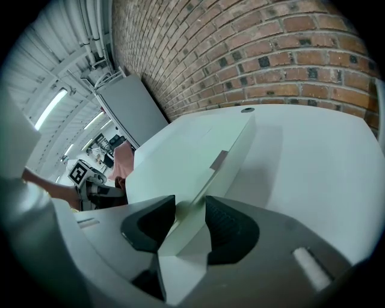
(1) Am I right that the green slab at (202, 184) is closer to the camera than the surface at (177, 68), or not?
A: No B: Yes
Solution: B: Yes
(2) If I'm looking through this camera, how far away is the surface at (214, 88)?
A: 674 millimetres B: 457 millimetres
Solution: B: 457 millimetres
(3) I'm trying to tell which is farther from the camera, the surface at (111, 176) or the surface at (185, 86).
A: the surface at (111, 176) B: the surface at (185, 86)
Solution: A: the surface at (111, 176)
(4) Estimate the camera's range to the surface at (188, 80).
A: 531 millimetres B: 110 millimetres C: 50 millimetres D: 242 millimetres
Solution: A: 531 millimetres
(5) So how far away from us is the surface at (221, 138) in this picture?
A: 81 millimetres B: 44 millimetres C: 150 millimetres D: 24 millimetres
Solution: C: 150 millimetres
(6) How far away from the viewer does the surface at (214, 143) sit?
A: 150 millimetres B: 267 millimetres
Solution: A: 150 millimetres
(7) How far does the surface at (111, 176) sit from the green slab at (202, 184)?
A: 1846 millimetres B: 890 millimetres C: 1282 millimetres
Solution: A: 1846 millimetres
